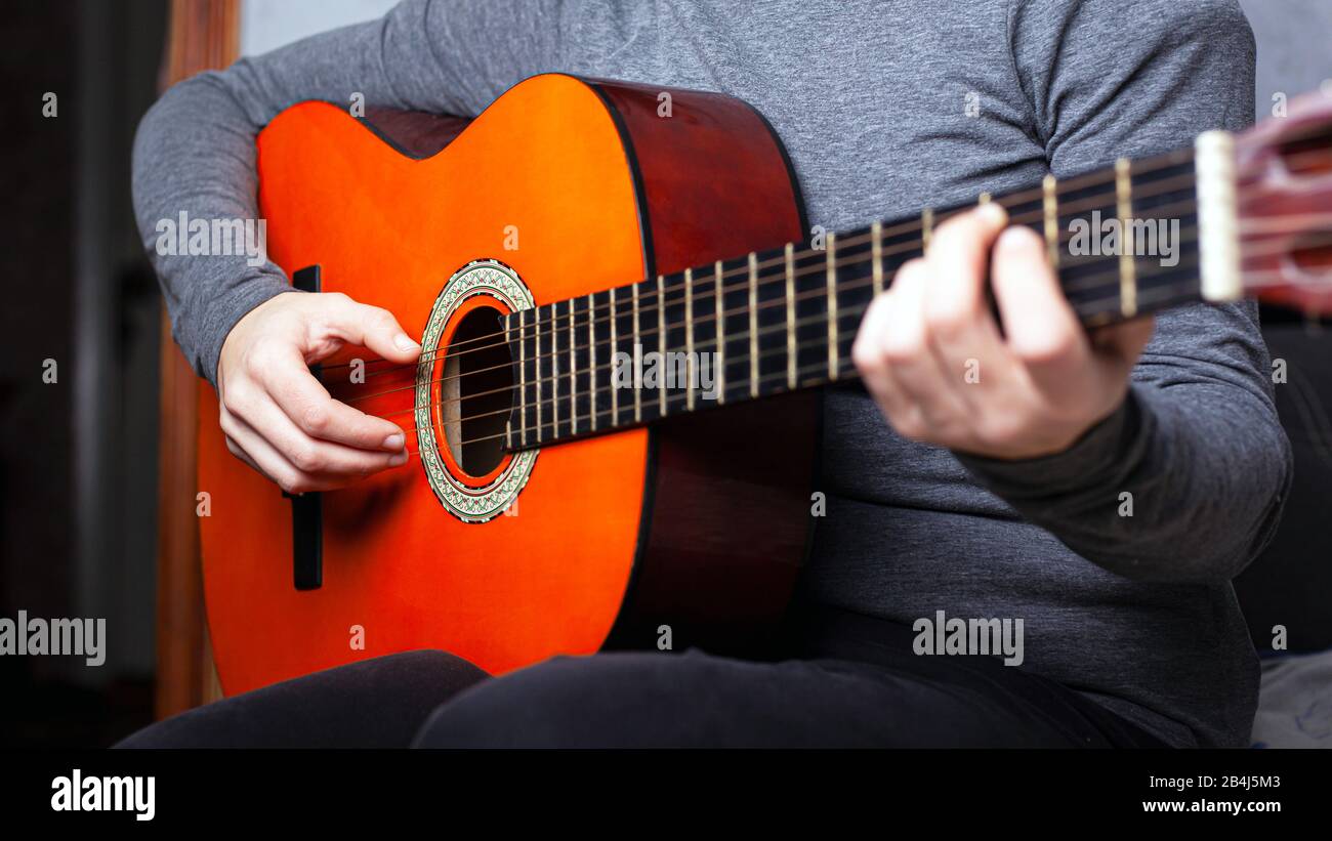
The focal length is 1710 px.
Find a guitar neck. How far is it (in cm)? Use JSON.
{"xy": [830, 299], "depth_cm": 69.7}
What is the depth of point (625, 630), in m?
0.794
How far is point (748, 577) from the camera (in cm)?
80.7
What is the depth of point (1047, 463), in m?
0.667
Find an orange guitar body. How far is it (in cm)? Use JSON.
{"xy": [577, 495], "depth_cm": 81.3}
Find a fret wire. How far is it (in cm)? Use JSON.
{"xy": [1126, 239], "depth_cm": 61.0}
